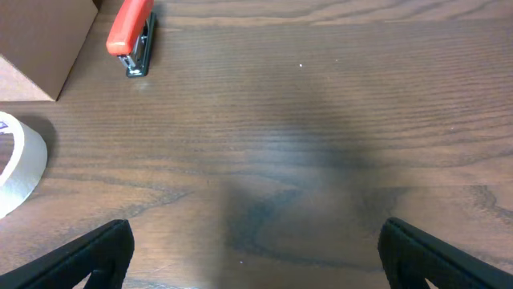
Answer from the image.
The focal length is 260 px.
<question>What would the camera-frame (x right, y down, z forward) coordinates of the whitish tape roll be, in inches, if you shifted the origin to the gripper's fingertips?</question>
<answer>(-6.7, -0.4, 3.7)</answer>
<question>Tell me the coordinates of the red stapler in the camera's frame of reference, where the axes are x right, y down, z forward, in inches.</question>
<answer>(-4.2, -3.5, 8.8)</answer>
